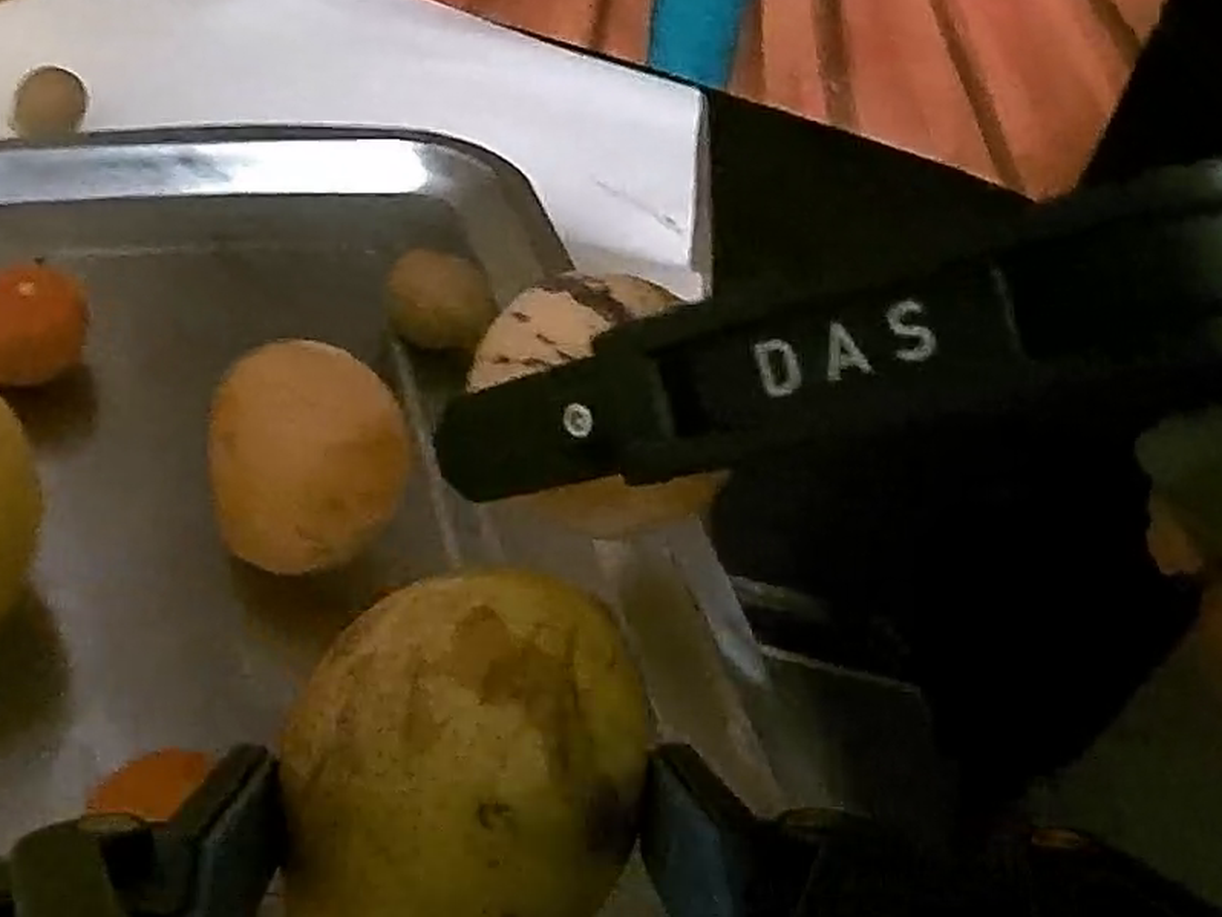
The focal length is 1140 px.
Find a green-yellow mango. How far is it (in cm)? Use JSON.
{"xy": [469, 815], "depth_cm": 12.4}
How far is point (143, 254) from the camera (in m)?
0.329
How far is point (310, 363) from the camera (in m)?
0.231
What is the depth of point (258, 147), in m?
0.358
